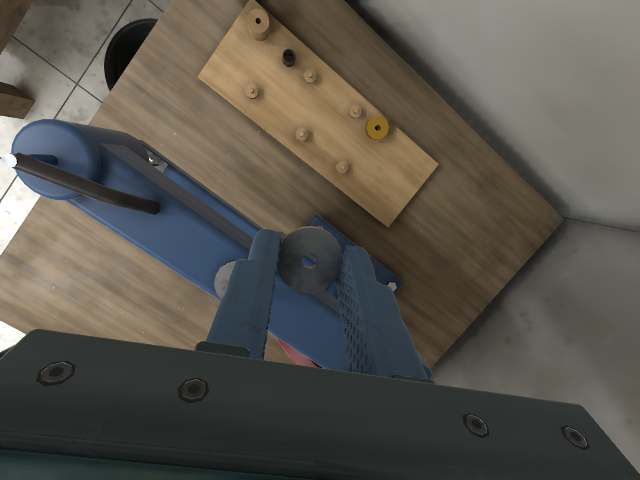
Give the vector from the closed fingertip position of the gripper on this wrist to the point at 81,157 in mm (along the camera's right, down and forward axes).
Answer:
(-119, -51, 22)

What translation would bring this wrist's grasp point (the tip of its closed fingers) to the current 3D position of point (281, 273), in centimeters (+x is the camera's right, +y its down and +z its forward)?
(-1.2, 0.7, -0.4)

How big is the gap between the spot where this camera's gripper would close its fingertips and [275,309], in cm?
7.4

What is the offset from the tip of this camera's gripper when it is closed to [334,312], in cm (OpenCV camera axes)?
(1.4, 4.0, 6.8)

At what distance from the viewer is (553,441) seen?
0.062 metres

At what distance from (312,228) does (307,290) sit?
0.093 ft

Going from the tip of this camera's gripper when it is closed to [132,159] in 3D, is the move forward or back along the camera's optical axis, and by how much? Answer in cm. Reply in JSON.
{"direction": "forward", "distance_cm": 4.7}

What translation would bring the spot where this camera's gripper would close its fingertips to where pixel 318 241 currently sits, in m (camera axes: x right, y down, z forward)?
(0.004, -0.007, -0.006)

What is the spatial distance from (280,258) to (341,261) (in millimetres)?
27

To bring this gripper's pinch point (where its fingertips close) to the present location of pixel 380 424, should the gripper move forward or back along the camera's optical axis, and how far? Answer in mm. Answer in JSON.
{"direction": "back", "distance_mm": 96}

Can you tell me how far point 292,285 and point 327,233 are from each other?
0.028m

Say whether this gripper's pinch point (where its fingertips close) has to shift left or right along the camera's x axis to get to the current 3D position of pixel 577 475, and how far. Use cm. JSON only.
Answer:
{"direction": "right", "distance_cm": 4.8}

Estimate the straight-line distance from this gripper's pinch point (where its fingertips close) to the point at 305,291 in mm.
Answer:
16

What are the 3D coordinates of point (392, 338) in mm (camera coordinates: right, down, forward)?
(21, 29, 97)

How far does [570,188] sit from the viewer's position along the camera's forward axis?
0.415 metres

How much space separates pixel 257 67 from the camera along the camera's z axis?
367mm

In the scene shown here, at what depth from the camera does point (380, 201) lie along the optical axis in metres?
0.417

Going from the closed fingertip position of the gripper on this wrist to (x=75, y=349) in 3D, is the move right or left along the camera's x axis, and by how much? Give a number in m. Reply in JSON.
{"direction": "left", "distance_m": 0.036}

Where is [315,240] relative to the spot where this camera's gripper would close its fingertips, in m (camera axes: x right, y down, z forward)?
(0.003, -0.008, -0.006)

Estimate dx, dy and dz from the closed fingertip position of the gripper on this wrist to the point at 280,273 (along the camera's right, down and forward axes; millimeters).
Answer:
(-13, 7, -4)
